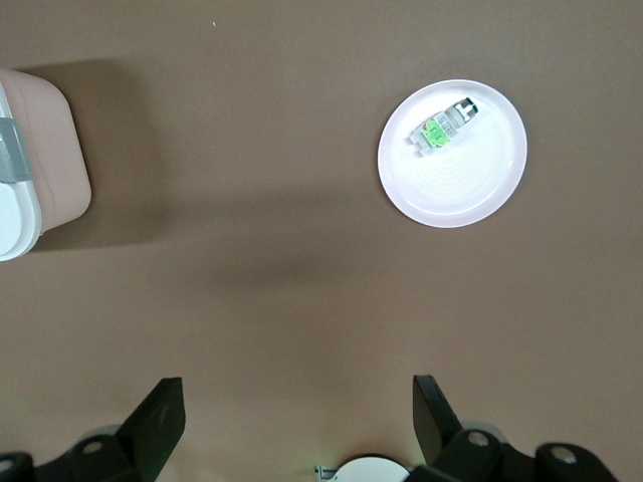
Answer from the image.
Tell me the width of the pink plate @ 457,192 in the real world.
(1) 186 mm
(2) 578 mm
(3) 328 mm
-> (1) 186 mm
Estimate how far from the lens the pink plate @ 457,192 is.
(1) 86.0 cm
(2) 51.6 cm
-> (2) 51.6 cm
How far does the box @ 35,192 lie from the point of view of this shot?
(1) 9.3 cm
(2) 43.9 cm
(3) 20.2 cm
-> (2) 43.9 cm
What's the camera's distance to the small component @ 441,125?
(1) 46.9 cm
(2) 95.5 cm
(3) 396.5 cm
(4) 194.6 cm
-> (1) 46.9 cm
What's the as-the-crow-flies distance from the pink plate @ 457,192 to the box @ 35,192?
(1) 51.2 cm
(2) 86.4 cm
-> (1) 51.2 cm
